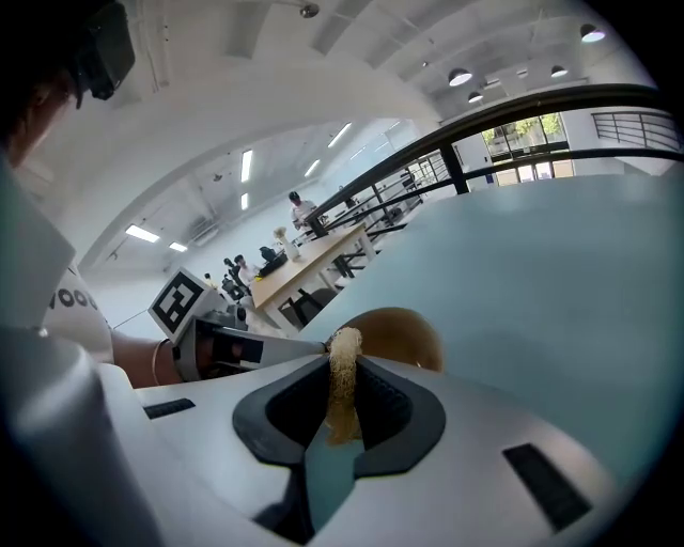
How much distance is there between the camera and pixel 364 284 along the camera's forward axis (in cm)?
33.8

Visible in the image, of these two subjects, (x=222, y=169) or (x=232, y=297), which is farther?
(x=232, y=297)

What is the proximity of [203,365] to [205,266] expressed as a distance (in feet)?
20.204

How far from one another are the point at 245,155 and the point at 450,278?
392.9 centimetres

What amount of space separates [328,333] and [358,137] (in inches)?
253.56

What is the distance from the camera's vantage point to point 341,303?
323 millimetres

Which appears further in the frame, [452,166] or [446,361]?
[452,166]

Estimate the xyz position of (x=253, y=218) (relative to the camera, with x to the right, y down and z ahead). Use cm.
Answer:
(-303.2, -190.1, 493.0)

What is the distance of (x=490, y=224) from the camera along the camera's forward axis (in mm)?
258

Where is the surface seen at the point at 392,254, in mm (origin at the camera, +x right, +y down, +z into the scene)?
(122, -47, 382)

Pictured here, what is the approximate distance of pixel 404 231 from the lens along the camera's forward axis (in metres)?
0.462

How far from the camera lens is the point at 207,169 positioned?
257.1 centimetres

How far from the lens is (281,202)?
17.133ft

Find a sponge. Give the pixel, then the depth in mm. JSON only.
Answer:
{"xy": [342, 374], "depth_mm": 93}

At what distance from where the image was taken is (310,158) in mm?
5077

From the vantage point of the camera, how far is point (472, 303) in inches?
6.48

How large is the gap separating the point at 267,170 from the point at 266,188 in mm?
745

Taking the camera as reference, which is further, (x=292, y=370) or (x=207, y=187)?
(x=207, y=187)
